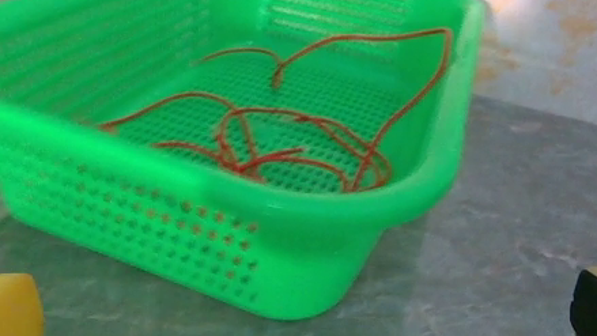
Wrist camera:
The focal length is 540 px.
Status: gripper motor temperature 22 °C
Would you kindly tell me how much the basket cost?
Sorry, the photo can't show that.
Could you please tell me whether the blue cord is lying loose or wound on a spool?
It's loose, but reddish, not blue.
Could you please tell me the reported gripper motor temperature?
The reported gripper motor temperature is 22 °C.
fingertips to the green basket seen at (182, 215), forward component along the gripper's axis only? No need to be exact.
11 cm
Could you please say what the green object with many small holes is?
A plastic basket.
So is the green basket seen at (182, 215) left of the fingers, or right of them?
Left
